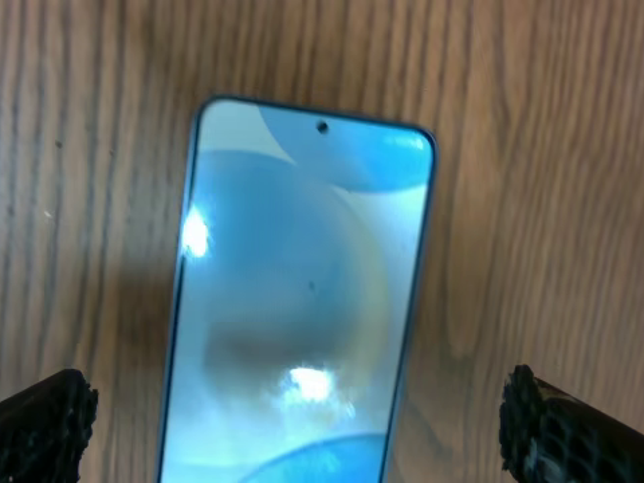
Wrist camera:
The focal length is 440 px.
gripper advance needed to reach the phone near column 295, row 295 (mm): 48
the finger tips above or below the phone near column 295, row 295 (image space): below
